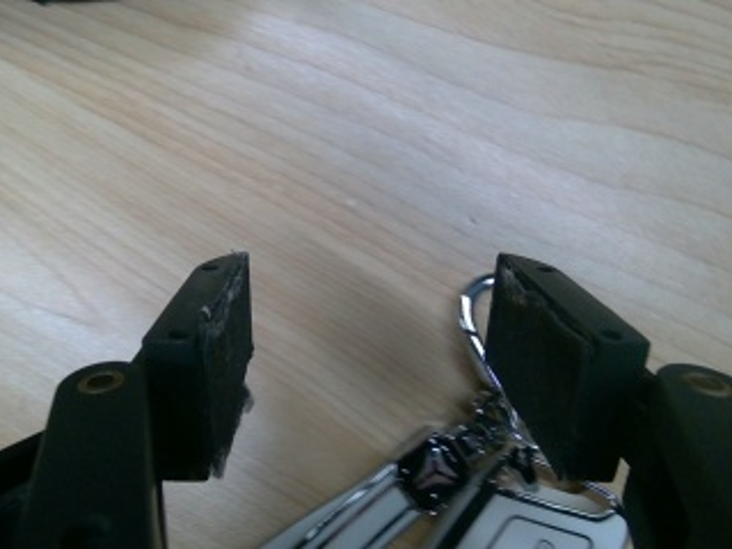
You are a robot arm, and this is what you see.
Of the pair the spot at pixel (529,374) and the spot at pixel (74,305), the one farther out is the spot at pixel (74,305).
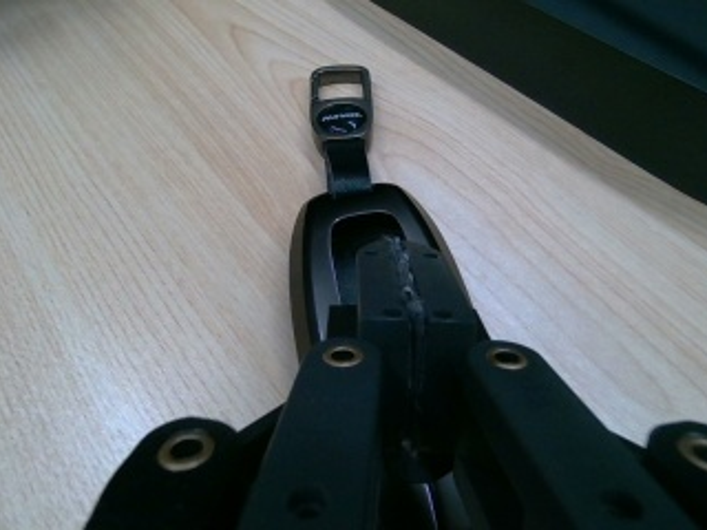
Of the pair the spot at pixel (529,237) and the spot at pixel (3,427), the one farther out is the spot at pixel (529,237).
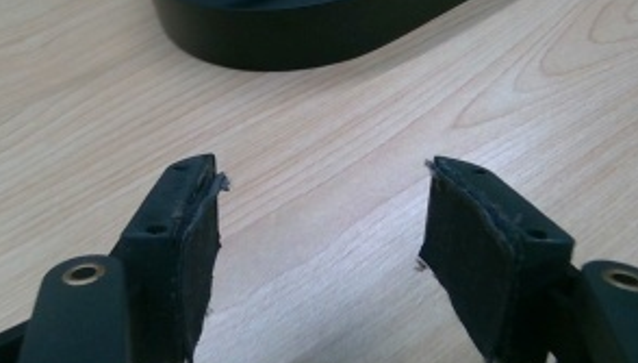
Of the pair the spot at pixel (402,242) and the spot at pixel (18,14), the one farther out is the spot at pixel (18,14).
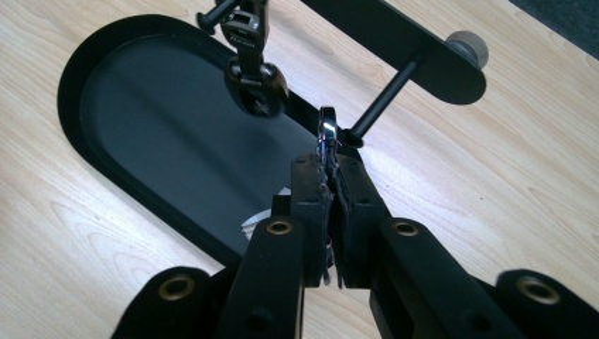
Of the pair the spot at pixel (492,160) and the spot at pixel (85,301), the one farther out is the spot at pixel (492,160).
